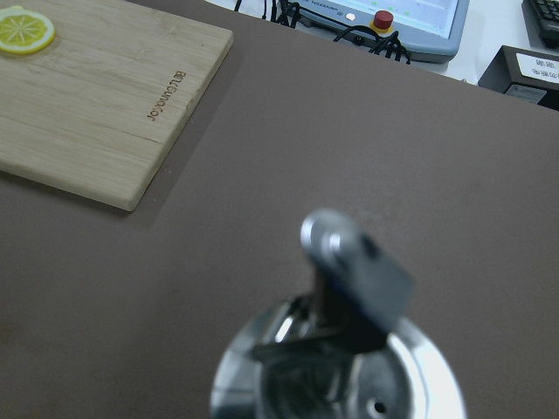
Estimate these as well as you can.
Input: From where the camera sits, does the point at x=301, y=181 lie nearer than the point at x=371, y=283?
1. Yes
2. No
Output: 2
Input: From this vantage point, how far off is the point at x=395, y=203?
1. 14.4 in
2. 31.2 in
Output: 1
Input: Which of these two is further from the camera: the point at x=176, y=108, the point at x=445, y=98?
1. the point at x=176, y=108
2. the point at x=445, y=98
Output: 2
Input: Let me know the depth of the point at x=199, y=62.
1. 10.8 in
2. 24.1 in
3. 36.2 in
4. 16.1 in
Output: 4
